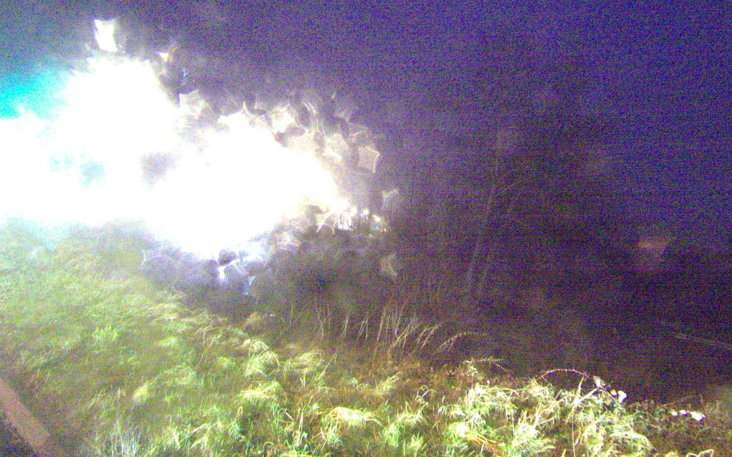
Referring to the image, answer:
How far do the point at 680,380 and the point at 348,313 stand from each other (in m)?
18.4

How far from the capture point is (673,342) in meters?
24.5

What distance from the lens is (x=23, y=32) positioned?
1521mm

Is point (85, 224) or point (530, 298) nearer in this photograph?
point (85, 224)

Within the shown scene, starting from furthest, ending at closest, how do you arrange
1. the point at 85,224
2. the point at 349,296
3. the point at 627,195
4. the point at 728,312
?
the point at 728,312
the point at 349,296
the point at 627,195
the point at 85,224

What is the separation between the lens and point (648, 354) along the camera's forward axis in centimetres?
2226

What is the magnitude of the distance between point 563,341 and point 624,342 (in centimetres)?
470

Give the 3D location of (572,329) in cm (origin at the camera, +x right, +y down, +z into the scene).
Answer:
(1301, 616, 2523)

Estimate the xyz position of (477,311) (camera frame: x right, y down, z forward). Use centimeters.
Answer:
(695, 498, 2504)

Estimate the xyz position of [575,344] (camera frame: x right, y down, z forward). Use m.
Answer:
(11.23, 6.00, 21.43)

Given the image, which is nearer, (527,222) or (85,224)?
(85,224)

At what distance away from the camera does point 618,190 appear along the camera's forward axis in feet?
69.3

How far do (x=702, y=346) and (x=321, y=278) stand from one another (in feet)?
82.0

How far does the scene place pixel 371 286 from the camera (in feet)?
109

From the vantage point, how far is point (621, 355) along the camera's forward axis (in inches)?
844

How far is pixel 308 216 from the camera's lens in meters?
33.1

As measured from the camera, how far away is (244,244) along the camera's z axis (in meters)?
31.3

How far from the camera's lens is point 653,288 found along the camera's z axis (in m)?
66.9

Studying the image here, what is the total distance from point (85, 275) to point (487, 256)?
2200 cm

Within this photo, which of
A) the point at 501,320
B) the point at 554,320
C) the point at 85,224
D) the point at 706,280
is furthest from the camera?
the point at 706,280

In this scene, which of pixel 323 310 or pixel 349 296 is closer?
pixel 323 310

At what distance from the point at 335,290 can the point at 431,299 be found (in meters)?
9.20

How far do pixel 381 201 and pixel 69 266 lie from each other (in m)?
50.2
